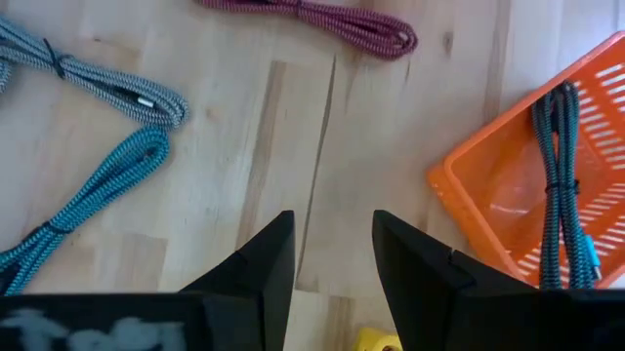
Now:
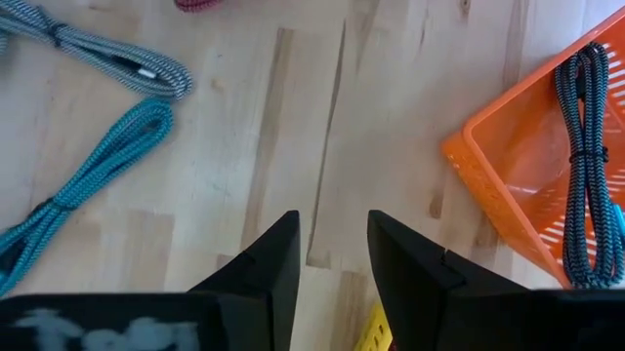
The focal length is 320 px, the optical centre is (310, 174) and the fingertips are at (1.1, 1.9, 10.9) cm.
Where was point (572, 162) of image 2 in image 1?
[547, 193]
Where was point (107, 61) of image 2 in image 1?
[108, 91]
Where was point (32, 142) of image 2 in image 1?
[32, 168]
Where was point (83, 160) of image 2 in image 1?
[81, 184]
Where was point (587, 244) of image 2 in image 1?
[561, 271]
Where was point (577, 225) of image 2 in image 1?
[551, 255]
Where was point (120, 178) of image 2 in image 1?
[117, 203]
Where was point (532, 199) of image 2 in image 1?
[510, 227]
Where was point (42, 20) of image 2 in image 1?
[48, 51]
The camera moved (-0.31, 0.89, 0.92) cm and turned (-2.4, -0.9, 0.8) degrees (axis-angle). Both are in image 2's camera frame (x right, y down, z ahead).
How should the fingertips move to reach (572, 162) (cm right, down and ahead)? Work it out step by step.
Same point in image 1: (547, 193)
Lens distortion: small
With the camera's turn undone = (547, 193) rotated by (2.4, 0.9, -0.8) degrees = (555, 176)
Disparity in x = 555 - 572 = -17 px
Pixels from centre = 555 - 310 = 245 px
Depth = (focal length * move right - pixels from centre * move ahead) / disparity = (320 * (-0.31) - 245 * 0.92) / (-17) = (-99.2 - 225.4) / (-17) = -324.6 / (-17) = 19.1 cm
Right of the camera: about 15.9 cm
Down from the camera: about -0.8 cm
From the fingertips = (right, down, depth) - fingertips = (15.9, -0.8, 19.1) - (1.1, 1.9, 10.9) = (14.8, -2.7, 8.2) cm
Between the fingers? no
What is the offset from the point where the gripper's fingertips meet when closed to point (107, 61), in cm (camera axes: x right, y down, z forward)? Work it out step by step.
Same point in image 1: (108, 91)
Lens distortion: small
With the camera's turn undone = (108, 91) rotated by (2.4, 0.9, -0.8) degrees = (111, 80)
Disparity in y = 80 - 61 = 19 px
Pixels from centre = 80 - 174 = -94 px
Depth = (focal length * move down - pixels from centre * move ahead) / disparity = (320 * 0.89 - (-94) * 0.92) / 19 = (284.8 - (-86.48)) / 19 = 371.28 / 19 = 19.5 cm
Right of the camera: about -12.5 cm
Down from the camera: about -7.0 cm
From the fingertips = (right, down, depth) - fingertips = (-12.5, -7.0, 19.5) - (1.1, 1.9, 10.9) = (-13.6, -8.9, 8.6) cm
Between the fingers? no
